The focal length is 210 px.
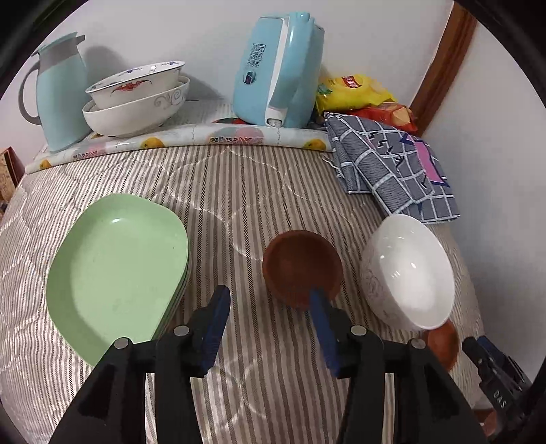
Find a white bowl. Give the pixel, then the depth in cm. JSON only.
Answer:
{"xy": [410, 270], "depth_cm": 19.9}

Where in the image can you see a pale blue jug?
(58, 92)

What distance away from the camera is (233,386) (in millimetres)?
136

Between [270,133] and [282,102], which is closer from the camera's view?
[282,102]

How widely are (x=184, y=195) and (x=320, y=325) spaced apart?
7.97 inches

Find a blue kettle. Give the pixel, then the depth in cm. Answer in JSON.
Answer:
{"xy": [280, 68], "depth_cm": 19.0}

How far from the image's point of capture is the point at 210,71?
319 millimetres

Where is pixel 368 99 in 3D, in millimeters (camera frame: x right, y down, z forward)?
(194, -268, 311)

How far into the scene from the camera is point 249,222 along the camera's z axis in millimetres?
221

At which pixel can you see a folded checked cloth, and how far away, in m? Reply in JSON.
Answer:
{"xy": [392, 164], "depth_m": 0.277}

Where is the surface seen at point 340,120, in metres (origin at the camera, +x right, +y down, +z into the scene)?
(0.104, -0.171, 0.261)

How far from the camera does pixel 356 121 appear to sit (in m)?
0.272

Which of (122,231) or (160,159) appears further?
(160,159)

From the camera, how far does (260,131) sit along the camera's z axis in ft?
0.895

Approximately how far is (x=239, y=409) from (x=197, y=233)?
0.169 m

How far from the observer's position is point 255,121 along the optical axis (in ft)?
0.991

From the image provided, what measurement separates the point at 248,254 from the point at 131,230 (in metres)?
0.119

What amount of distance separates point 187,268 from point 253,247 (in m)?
0.081

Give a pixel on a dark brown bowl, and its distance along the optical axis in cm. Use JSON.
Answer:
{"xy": [302, 263], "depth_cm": 18.6}

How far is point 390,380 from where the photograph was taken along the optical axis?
152 millimetres

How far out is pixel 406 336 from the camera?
0.181 m

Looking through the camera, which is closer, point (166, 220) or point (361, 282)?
point (166, 220)
